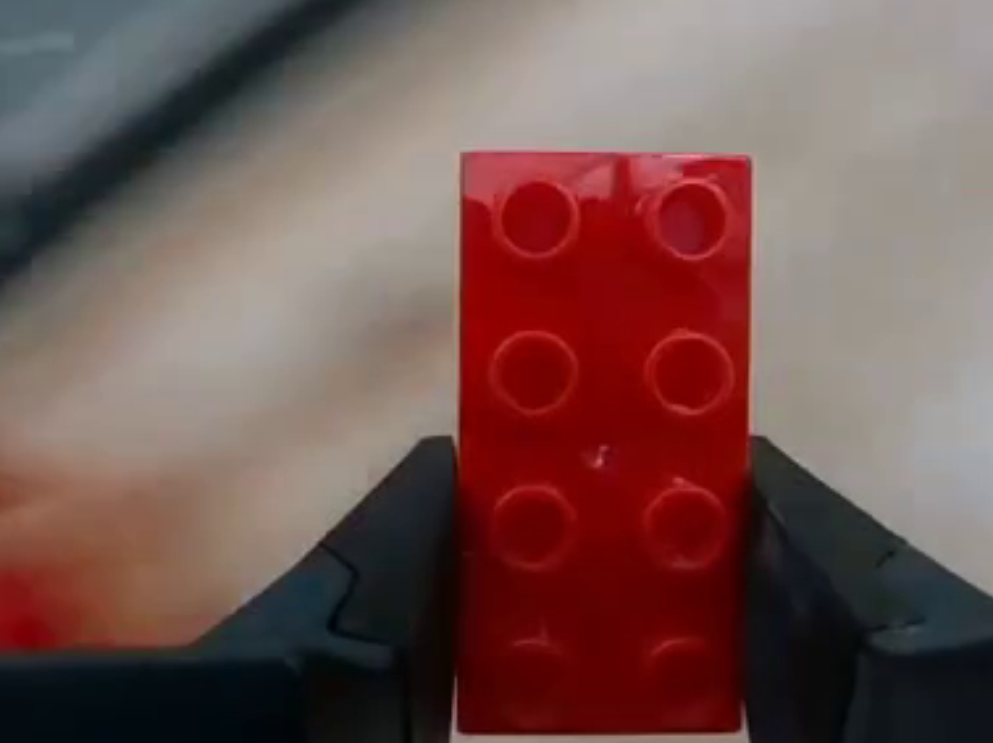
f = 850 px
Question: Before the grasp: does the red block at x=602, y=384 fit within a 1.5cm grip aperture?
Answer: No.

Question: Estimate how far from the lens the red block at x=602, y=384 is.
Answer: Maybe 8.7cm.

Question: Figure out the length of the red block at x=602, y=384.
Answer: Estimated 6.0cm.

